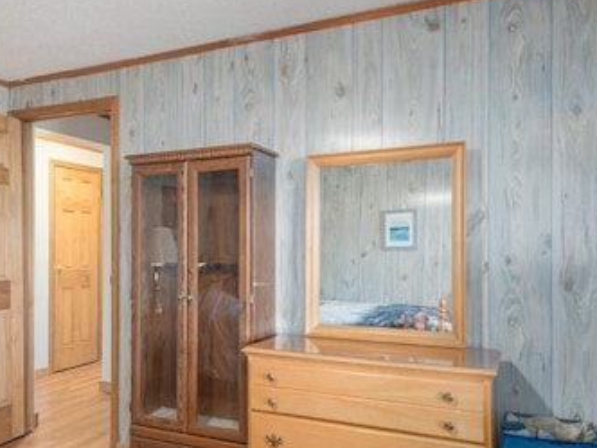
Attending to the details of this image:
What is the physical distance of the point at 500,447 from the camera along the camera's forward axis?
78.6 inches

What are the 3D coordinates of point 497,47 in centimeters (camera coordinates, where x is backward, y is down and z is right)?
(-235, -77, 87)

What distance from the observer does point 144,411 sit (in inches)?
101

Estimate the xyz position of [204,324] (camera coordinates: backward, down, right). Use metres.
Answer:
(-2.52, 0.51, -0.48)

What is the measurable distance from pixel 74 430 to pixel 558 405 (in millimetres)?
3053

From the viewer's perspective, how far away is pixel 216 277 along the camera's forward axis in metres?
2.52

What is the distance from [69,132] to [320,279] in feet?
10.7

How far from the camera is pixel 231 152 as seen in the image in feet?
7.97

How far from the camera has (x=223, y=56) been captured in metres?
2.87

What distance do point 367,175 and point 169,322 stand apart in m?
1.27

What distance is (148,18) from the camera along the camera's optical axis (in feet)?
8.35

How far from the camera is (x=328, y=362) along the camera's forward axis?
204cm

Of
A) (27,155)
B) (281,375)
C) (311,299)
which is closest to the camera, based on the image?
(281,375)

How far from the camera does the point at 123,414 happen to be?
9.86 feet

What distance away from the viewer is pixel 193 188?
2.51 m

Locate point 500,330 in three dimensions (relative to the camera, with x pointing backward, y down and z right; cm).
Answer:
(-227, 47, 88)

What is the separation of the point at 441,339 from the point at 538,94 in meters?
1.14

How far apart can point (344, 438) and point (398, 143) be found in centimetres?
136

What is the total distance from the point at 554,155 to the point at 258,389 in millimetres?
1610

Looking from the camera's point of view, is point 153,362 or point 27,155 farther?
point 27,155

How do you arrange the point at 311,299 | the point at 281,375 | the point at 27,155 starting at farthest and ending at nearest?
the point at 27,155
the point at 311,299
the point at 281,375

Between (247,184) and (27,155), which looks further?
(27,155)
